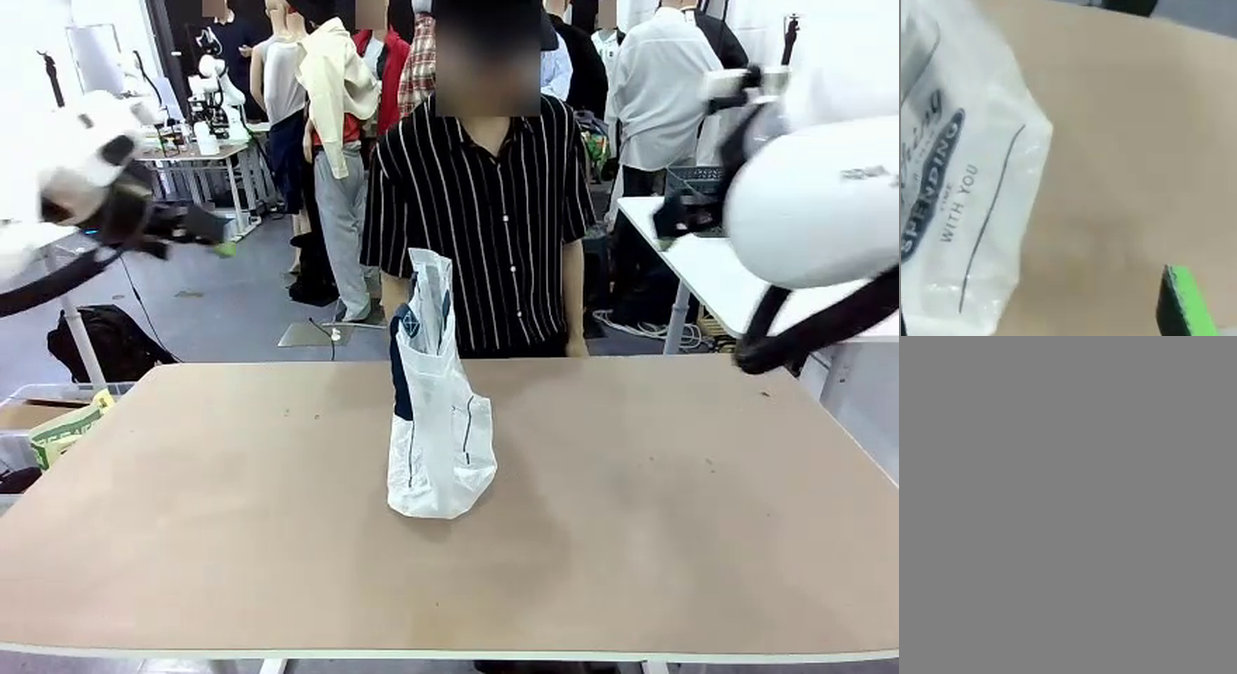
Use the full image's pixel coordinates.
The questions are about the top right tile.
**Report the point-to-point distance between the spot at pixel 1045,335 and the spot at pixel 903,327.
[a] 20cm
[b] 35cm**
[b]

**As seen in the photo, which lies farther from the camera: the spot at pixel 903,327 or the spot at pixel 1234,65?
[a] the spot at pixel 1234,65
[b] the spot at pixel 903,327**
[a]

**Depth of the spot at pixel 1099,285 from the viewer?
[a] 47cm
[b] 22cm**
[a]

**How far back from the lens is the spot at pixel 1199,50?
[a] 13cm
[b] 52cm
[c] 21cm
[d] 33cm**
[b]

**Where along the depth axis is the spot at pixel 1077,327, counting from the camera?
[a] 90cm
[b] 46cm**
[b]

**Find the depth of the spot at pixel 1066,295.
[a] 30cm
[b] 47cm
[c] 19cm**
[b]

